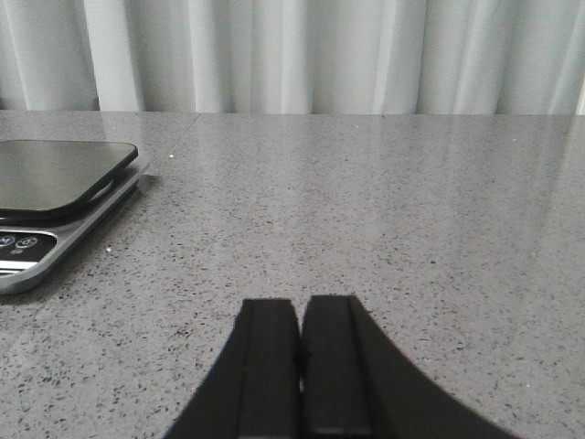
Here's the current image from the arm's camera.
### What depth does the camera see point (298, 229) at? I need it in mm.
347

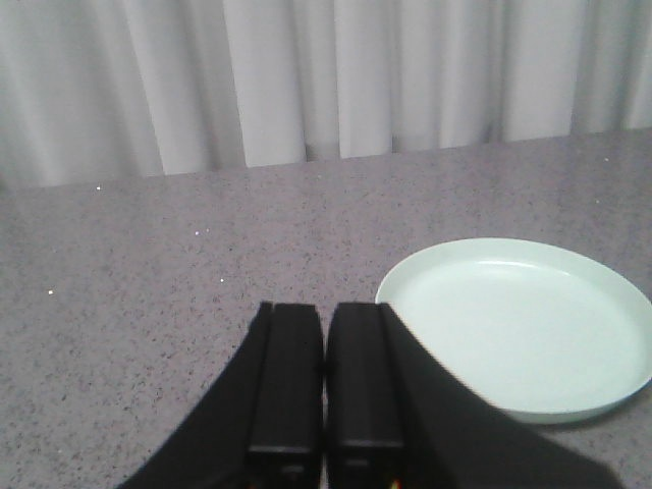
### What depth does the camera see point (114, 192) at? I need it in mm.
656

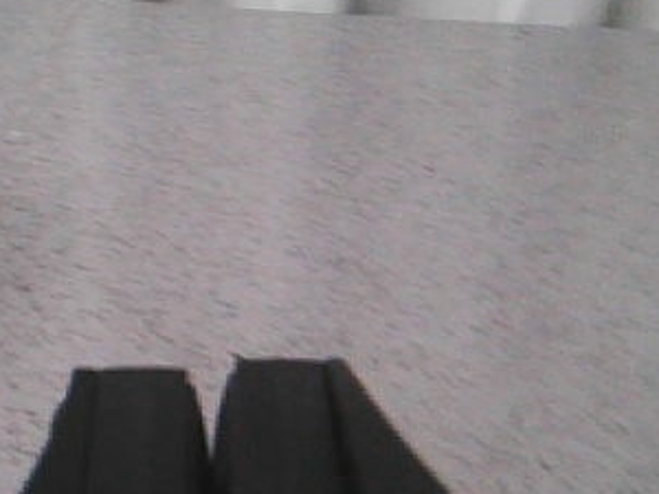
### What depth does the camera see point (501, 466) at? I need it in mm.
336

